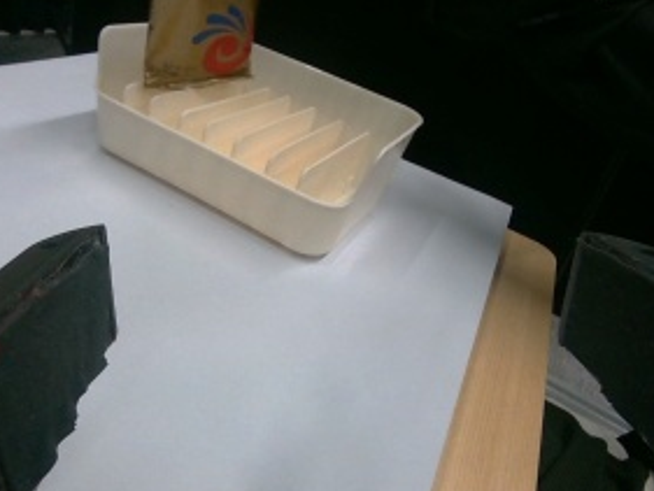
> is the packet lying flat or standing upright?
standing upright
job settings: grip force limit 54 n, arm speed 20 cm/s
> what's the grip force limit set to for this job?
54 n
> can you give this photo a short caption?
gold packet in a cream divided tray
> What's the length of the vector from the spot at column 8, row 10 to the tray @ column 257, row 189 in centimeters? Return JSON.
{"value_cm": 248.8}
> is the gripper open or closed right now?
the gripper is open, with its two fingers spread wide apart.
